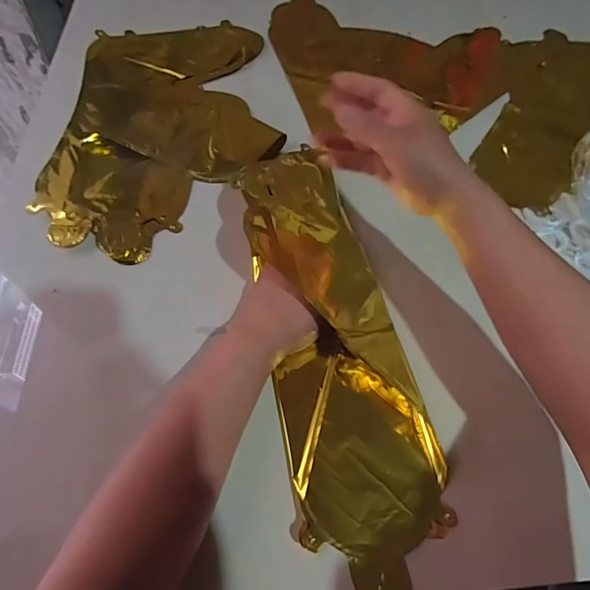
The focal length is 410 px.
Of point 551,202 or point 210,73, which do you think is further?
point 210,73

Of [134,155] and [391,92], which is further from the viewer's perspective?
[134,155]

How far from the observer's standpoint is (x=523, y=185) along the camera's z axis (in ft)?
1.75

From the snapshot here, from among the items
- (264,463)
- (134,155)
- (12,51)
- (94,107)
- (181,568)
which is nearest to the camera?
(181,568)

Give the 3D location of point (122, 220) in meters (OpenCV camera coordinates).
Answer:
(-0.190, -0.082, 0.450)

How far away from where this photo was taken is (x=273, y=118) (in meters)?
0.57

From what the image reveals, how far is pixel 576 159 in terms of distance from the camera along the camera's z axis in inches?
19.50

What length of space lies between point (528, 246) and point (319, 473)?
0.786ft

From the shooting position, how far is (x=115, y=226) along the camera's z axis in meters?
0.45

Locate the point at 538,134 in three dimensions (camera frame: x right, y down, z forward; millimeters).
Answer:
(337, -223, 567)

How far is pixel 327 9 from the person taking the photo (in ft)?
2.47

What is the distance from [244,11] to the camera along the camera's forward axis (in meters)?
0.71

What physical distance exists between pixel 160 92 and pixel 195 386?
46.6 centimetres

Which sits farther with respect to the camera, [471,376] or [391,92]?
[471,376]

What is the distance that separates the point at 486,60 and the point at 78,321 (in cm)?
73.9

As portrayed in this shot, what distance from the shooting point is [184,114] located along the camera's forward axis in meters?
0.56

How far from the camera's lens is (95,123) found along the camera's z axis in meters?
0.55

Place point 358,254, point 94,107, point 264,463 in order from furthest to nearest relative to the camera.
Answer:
point 94,107 → point 358,254 → point 264,463

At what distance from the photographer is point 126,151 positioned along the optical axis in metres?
0.51

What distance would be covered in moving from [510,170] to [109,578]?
1.977ft

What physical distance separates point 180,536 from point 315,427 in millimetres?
129

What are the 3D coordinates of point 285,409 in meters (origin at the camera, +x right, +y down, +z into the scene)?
(-0.009, 0.102, 0.364)

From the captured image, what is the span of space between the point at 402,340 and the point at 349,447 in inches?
4.63
